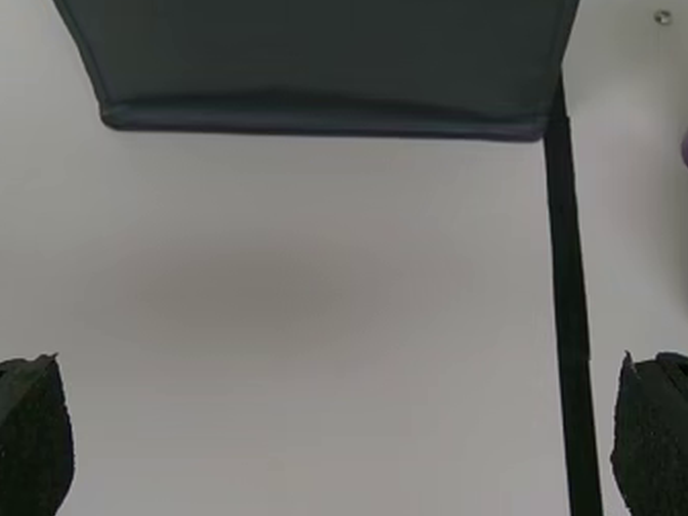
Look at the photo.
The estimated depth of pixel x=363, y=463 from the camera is 0.434 m.
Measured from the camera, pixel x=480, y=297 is 0.482 m away.
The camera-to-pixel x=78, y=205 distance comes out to 0.528 m.
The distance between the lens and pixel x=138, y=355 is 0.473 m.
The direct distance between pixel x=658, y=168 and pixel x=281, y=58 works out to 0.252 m.
